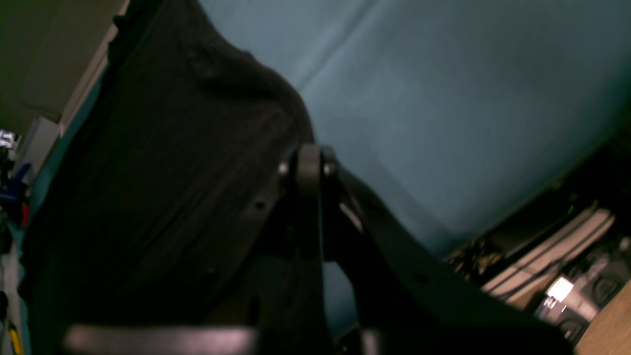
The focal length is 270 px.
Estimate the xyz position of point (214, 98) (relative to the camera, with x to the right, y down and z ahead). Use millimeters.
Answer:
(-126, -98, 334)

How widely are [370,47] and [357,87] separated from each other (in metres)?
0.037

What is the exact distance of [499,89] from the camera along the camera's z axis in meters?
0.169

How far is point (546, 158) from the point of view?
0.489ft

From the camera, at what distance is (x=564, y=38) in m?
0.157

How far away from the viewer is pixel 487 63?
0.582 ft

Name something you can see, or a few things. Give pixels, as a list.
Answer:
- shirt (163, 172)

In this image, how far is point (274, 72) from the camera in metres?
0.281

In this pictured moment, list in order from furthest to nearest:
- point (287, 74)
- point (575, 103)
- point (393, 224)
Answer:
point (287, 74) > point (575, 103) > point (393, 224)

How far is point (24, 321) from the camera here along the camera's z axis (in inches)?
17.27

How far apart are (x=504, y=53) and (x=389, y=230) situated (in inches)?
6.80

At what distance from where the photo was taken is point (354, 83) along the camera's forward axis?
23.0 cm

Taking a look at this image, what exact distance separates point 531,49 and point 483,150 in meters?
0.069

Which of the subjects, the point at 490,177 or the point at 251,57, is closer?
the point at 490,177

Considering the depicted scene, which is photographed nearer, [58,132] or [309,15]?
[309,15]

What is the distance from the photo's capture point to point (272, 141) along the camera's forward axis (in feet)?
0.840

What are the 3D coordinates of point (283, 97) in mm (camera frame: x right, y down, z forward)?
(-32, -79, 266)

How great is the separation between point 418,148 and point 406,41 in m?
0.091
